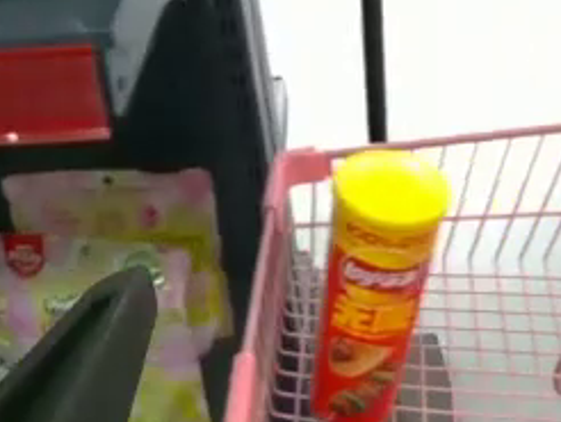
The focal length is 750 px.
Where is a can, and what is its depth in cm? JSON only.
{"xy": [391, 188], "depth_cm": 43.7}
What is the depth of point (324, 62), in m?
2.078
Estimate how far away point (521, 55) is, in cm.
227.9
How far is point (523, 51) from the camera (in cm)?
229.9
